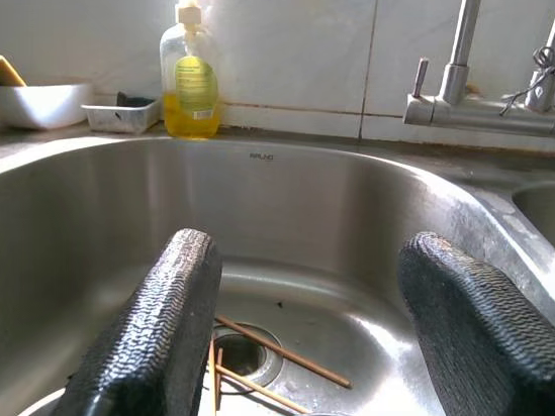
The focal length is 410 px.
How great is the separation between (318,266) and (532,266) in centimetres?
29.7

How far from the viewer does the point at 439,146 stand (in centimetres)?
52.6

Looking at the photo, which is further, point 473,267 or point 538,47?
point 538,47

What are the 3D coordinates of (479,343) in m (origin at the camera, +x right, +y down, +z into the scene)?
(0.033, 0.022, 0.067)

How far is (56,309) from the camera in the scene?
44.6cm

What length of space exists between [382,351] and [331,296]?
97 millimetres

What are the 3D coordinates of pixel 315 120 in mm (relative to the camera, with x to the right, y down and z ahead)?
(52, -117, 551)

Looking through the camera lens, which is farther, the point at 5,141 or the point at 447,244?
the point at 5,141

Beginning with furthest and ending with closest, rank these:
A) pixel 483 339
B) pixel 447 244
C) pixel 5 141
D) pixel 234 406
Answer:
pixel 5 141 > pixel 234 406 > pixel 447 244 > pixel 483 339

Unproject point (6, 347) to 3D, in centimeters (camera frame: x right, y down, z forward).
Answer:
(-25.6, 13.3, 38.2)

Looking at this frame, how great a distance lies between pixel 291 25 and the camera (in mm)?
513

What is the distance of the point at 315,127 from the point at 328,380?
316 millimetres

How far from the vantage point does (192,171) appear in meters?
0.528

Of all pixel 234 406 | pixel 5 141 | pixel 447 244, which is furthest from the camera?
pixel 5 141

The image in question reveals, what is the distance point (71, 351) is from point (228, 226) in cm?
23.4

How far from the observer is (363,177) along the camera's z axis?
18.99 inches

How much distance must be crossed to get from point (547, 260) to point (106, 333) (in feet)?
0.967

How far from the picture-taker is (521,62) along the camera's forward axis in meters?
0.481

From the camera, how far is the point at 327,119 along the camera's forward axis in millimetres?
548

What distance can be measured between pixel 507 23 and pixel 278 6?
0.267m

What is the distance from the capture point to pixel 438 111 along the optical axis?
0.409m

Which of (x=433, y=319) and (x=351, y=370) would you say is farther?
(x=351, y=370)

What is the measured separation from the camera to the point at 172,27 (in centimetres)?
49.4
